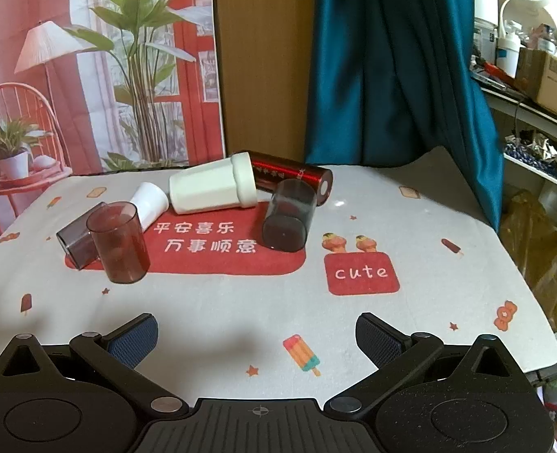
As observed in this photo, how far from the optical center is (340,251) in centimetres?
41.6

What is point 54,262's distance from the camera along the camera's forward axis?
38.6 centimetres

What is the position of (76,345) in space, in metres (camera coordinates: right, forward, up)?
(-0.061, 0.072, -0.036)

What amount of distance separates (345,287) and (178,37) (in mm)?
718

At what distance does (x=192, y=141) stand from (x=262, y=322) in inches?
25.53

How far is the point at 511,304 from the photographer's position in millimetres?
317

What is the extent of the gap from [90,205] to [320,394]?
1.763 ft

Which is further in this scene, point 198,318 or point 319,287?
point 319,287

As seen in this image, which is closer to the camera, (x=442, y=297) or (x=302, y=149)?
(x=442, y=297)

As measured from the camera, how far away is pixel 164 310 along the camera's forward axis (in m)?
0.329

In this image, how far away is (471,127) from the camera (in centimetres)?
38.0

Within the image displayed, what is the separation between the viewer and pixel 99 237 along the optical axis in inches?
12.35

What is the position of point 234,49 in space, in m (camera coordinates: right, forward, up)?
(-0.101, 0.654, 0.440)

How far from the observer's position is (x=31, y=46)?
52.0 cm

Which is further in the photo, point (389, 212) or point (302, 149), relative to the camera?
point (302, 149)

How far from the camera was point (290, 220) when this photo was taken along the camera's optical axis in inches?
15.18

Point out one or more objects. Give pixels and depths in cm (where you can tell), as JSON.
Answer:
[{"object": "dark red cylinder", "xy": [291, 172], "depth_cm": 49.7}, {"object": "small white cup", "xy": [150, 203], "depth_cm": 43.9}, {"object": "red-brown clear cup", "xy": [120, 243]}, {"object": "smoky clear cup", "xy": [78, 240]}, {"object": "dark grey cup", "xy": [289, 217], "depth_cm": 38.4}, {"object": "large white cup", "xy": [214, 187], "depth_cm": 45.3}]
